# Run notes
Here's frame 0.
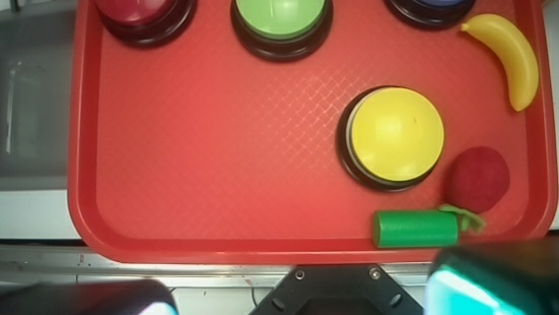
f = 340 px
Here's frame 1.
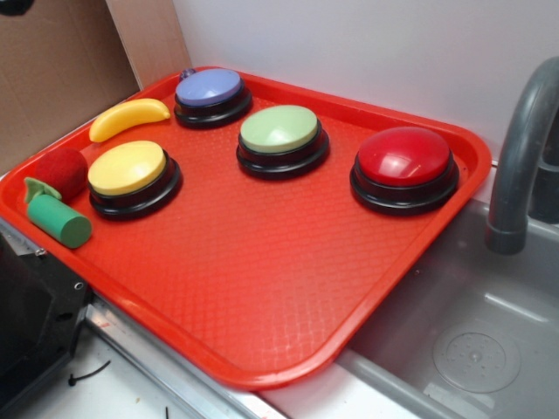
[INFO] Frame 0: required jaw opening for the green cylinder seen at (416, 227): 27 mm.
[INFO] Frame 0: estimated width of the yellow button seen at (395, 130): 72 mm.
